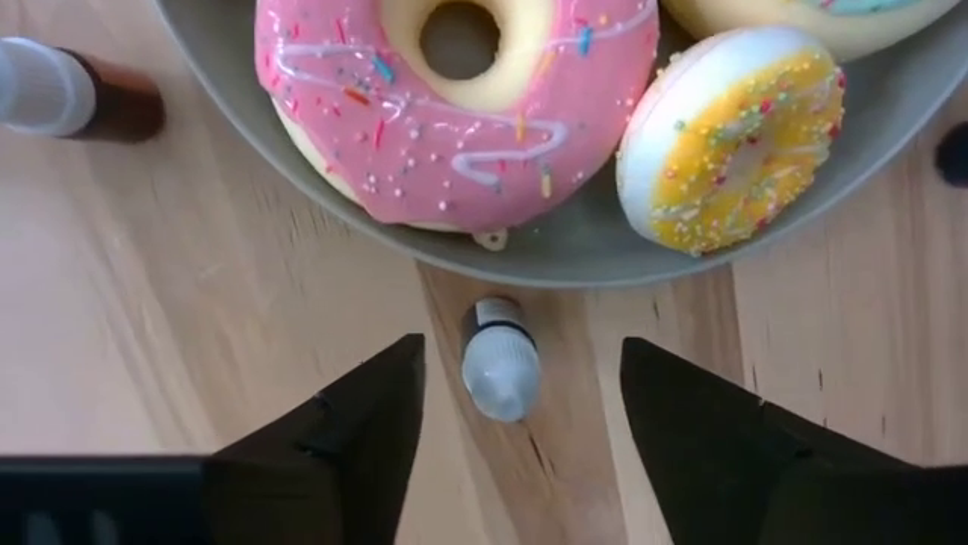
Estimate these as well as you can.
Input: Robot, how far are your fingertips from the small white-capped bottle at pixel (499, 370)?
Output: 0.4 in
